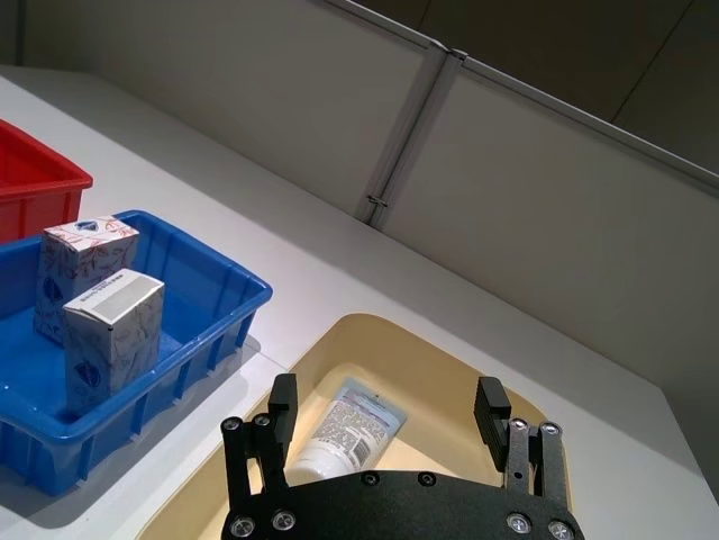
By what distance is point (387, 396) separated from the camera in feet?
1.58

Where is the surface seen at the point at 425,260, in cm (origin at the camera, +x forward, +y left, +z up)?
(89.5, -13.6, 2.1)

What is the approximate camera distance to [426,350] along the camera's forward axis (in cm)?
46.7

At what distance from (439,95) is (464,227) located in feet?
0.82

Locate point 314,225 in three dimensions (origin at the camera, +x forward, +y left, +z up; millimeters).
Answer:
(815, 81, 83)

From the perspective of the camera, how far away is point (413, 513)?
4.25 inches

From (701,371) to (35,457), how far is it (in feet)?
3.22

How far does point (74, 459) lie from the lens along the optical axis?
27.6 centimetres

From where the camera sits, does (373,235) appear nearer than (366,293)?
No

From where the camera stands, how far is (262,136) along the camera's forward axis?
0.95 m

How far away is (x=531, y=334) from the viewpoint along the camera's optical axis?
80.0 cm

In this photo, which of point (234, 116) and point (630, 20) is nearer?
point (234, 116)

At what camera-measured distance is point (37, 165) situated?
1.635 ft

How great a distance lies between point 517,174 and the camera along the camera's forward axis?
804 mm

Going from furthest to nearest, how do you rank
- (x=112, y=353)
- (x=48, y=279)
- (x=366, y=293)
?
(x=366, y=293), (x=48, y=279), (x=112, y=353)

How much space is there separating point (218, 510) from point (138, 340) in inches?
5.23

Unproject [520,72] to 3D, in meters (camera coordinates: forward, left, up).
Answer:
(2.132, -0.789, 0.962)

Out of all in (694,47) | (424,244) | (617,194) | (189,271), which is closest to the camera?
(189,271)

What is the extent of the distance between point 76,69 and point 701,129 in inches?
93.23

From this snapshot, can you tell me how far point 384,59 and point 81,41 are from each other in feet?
2.43

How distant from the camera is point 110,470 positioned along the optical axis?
310 mm

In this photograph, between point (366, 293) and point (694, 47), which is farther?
point (694, 47)

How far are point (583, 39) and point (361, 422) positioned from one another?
224.2cm
